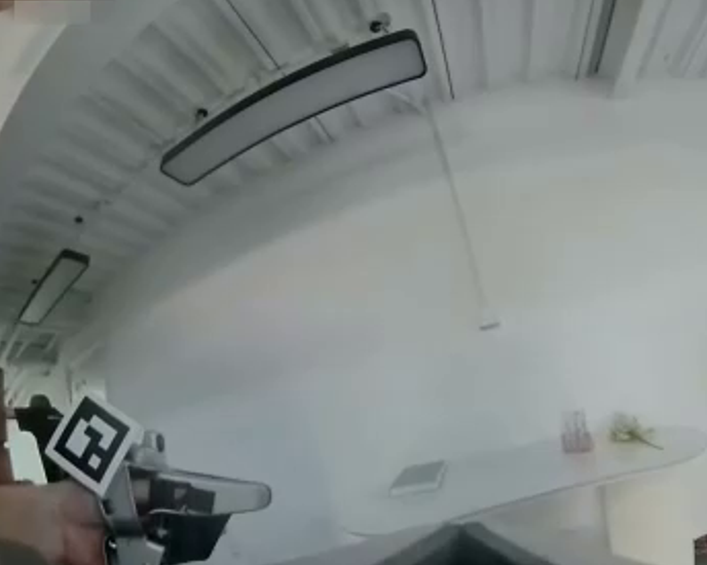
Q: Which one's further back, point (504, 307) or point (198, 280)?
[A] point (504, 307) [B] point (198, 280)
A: B
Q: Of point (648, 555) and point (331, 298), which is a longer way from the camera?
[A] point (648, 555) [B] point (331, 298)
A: B
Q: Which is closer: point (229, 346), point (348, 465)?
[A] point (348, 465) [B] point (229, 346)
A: A
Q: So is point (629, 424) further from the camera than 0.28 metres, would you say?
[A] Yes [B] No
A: A
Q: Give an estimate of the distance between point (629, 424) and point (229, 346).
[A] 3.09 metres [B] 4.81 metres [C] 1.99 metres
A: C
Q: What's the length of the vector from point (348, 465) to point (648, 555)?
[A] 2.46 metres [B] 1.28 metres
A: B
